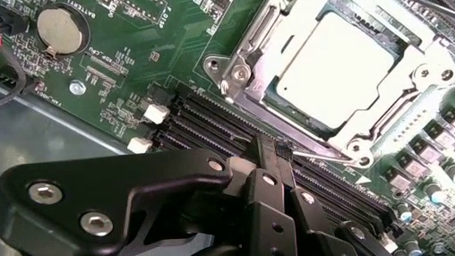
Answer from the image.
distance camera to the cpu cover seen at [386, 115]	172 millimeters
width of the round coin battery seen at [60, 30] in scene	24 millimeters
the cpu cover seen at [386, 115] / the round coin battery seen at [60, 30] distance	157 millimeters
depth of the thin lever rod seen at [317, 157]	191 millimeters
